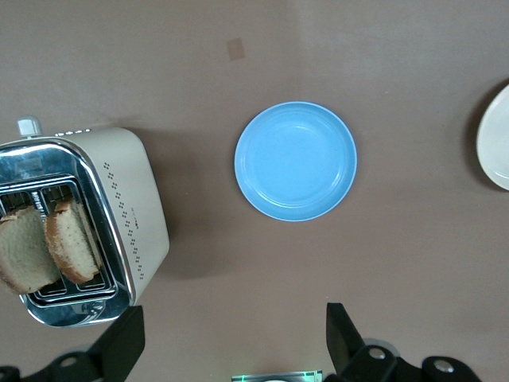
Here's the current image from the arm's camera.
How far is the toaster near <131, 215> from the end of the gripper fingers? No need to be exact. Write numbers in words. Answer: Thirty centimetres.
